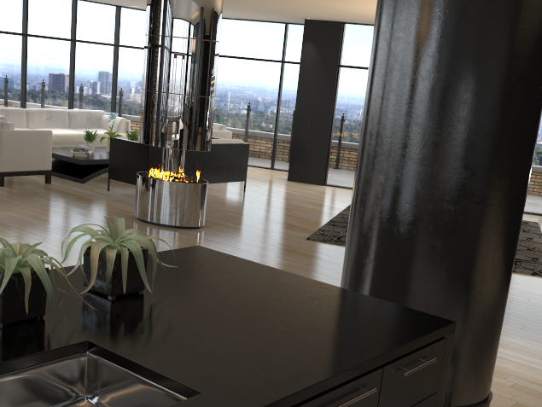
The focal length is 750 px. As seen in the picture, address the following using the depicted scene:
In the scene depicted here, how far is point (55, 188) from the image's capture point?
1030 cm

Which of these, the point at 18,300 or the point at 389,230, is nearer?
the point at 18,300

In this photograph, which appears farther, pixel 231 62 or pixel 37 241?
pixel 231 62

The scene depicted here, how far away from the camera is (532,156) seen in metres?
3.78

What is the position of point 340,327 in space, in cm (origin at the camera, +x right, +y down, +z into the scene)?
(21, 38, 229)

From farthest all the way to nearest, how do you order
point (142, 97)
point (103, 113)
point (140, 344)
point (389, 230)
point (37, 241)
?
point (103, 113)
point (142, 97)
point (37, 241)
point (389, 230)
point (140, 344)

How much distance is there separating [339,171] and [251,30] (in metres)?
3.40

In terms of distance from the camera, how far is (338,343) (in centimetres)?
215

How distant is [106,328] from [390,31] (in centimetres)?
217

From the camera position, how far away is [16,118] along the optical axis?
1239 cm

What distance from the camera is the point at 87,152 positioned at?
11.1 metres

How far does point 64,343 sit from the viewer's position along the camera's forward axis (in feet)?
6.33

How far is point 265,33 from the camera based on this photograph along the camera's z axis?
14436mm

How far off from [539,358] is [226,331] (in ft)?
12.9

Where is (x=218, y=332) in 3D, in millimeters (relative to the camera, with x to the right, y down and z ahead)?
(-152, 369, 2135)

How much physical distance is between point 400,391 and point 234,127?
1283 centimetres

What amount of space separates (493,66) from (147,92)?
18.0ft

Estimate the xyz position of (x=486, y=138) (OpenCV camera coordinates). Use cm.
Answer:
(101, -30, 359)

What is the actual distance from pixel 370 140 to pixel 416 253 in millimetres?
598

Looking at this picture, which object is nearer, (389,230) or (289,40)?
(389,230)

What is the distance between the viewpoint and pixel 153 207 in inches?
336

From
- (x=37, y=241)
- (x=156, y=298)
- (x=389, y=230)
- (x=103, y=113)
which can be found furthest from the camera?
(x=103, y=113)

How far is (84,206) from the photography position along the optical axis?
921 cm
